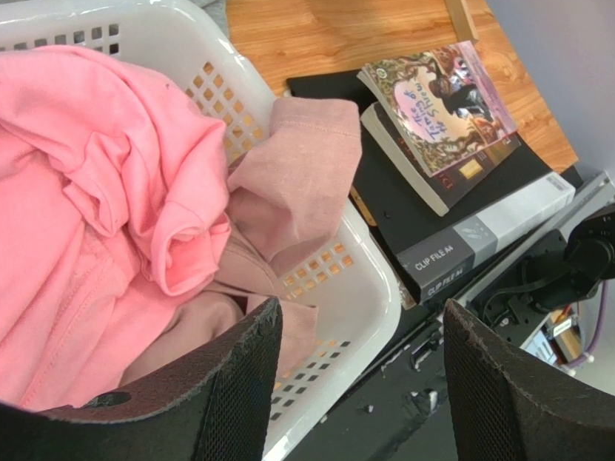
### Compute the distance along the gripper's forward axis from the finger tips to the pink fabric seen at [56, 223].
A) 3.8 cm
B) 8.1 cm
B

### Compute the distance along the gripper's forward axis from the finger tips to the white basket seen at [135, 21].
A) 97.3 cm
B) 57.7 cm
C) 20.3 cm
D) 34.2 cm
C

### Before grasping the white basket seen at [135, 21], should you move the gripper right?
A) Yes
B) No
B

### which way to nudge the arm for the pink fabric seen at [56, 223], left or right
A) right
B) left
B

